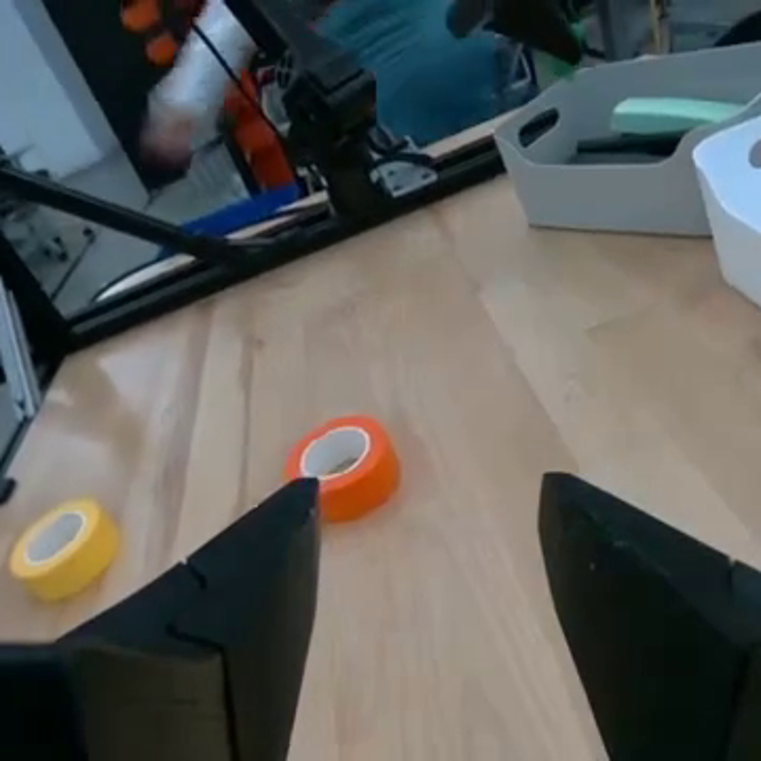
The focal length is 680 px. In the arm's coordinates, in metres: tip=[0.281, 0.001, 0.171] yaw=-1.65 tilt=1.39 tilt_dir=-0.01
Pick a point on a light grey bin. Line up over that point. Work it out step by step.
Light grey bin: pixel (605, 197)
Spot straight below the gripper: below the image
Offset right in the image ~ 0.128 m
Offset up in the image ~ 0.401 m
Image right, in the arm's axes = (cos(yaw), sin(yaw)) = (cos(-1.65), sin(-1.65)) = (-0.079, -0.997)
Image up, in the arm's axes = (-sin(yaw), cos(yaw)) = (0.997, -0.079)
Move = offset right * image right + offset up * image up = 0.128 * (-0.079, -0.997) + 0.401 * (0.997, -0.079) = (0.390, -0.159) m
Goal = tip + move = (0.281, 0.001) + (0.390, -0.159) = (0.671, -0.158) m
Length of the move = sqrt(0.390**2 + (-0.159)**2) = 0.421 m
Lined up to begin with (within 0.02 m)? 0.421 >= 0.02, so no
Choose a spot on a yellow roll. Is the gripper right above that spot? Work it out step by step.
Yellow roll: pixel (66, 548)
Spot straight below the gripper: below the image
Offset right in the image ~ -0.259 m
Offset up in the image ~ 0.213 m
Image right, in the arm's axes = (cos(yaw), sin(yaw)) = (cos(-1.65), sin(-1.65)) = (-0.079, -0.997)
Image up, in the arm's axes = (-sin(yaw), cos(yaw)) = (0.997, -0.079)
Move = offset right * image right + offset up * image up = -0.259 * (-0.079, -0.997) + 0.213 * (0.997, -0.079) = (0.233, 0.241) m
Goal = tip + move = (0.281, 0.001) + (0.233, 0.241) = (0.514, 0.242) m
Length of the move = sqrt(0.233**2 + 0.241**2) = 0.335 m
Lined up (within 0.02 m)? 0.335 >= 0.02, so no
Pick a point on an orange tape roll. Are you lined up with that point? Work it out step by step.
Orange tape roll: pixel (343, 455)
Spot straight below the gripper: below the image
Offset right in the image ~ -0.084 m
Offset up in the image ~ 0.233 m
Image right, in the arm's axes = (cos(yaw), sin(yaw)) = (cos(-1.65), sin(-1.65)) = (-0.079, -0.997)
Image up, in the arm's axes = (-sin(yaw), cos(yaw)) = (0.997, -0.079)
Move = offset right * image right + offset up * image up = -0.084 * (-0.079, -0.997) + 0.233 * (0.997, -0.079) = (0.239, 0.065) m
Goal = tip + move = (0.281, 0.001) + (0.239, 0.065) = (0.520, 0.066) m
Length of the move = sqrt(0.239**2 + 0.065**2) = 0.248 m
Lined up (within 0.02 m)? 0.248 >= 0.02, so no
